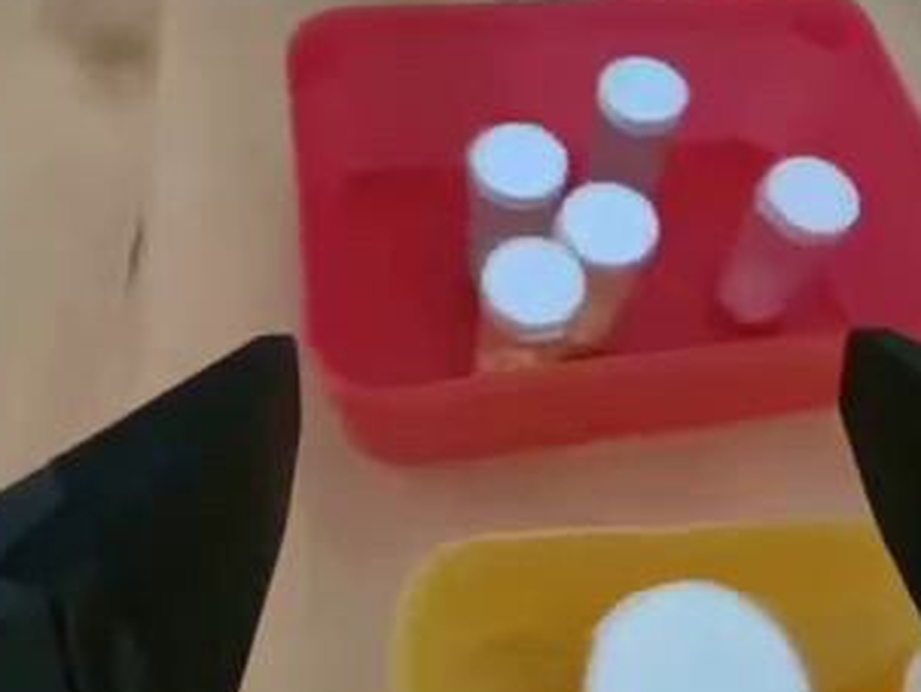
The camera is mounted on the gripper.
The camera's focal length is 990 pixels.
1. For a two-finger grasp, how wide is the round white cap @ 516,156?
2.6 cm
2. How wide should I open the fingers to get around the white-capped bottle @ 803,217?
2.4 cm
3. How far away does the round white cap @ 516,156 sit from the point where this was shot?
27.7 cm
